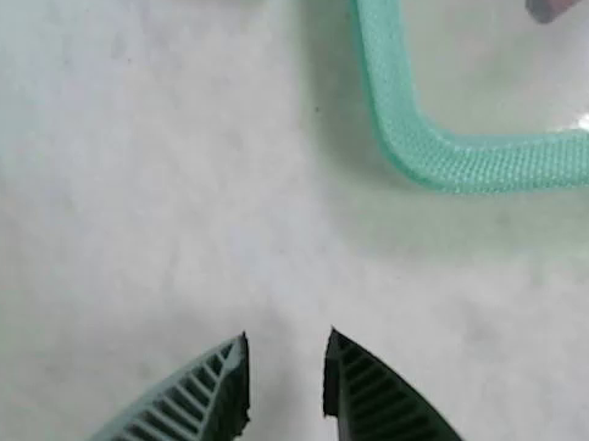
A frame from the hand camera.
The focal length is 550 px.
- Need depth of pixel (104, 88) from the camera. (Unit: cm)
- Around 19.1 cm
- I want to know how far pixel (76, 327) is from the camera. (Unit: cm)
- Around 17.7 cm
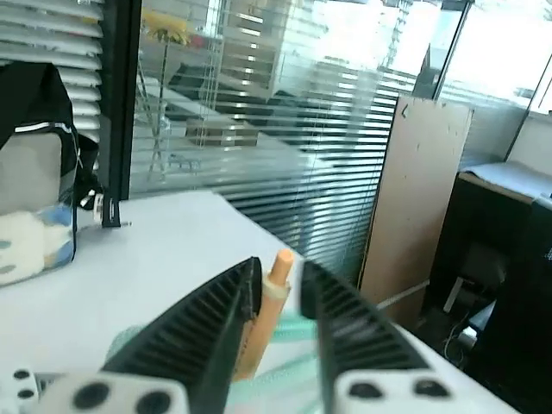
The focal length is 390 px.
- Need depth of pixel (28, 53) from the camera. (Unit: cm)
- Around 50.9 cm
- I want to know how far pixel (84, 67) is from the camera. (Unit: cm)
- Around 56.7 cm
